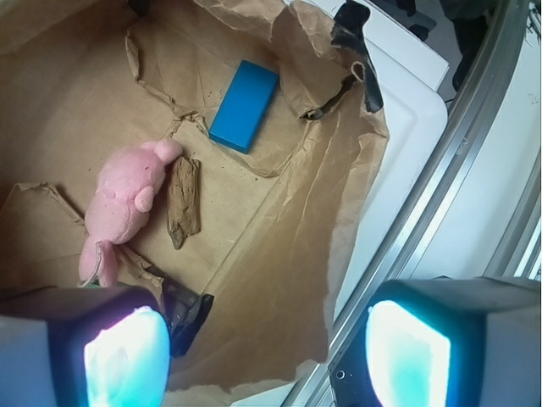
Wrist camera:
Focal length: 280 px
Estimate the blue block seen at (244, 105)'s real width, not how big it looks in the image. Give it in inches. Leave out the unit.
1.2
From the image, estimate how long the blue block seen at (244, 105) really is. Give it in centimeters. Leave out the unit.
6.3
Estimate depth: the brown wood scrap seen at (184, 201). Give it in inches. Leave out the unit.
7.7
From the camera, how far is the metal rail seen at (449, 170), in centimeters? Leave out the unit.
22.0
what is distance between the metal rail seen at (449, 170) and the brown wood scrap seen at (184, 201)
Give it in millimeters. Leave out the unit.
211
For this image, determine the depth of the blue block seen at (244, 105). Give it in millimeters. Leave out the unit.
197
